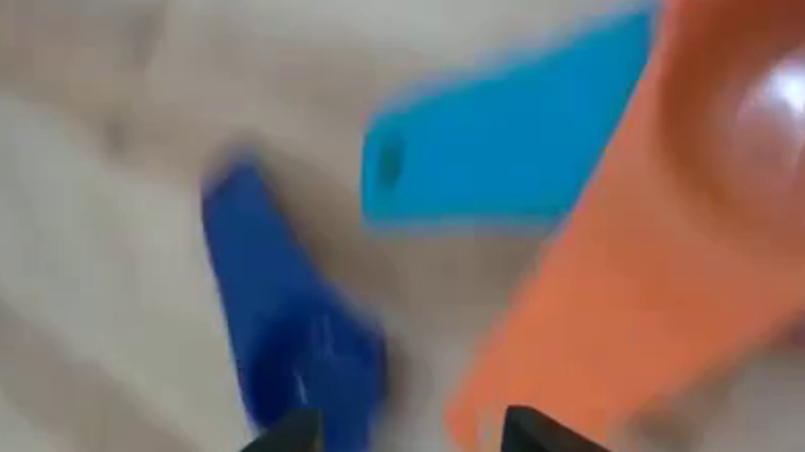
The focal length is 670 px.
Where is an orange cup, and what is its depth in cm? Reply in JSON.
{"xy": [769, 130], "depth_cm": 12.9}
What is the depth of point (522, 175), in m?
0.147
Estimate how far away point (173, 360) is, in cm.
28.2
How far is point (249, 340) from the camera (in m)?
0.233
